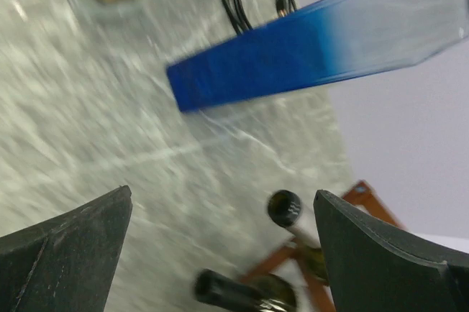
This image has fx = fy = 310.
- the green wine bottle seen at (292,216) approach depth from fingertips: 4.1 cm.
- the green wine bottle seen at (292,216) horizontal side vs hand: Right.
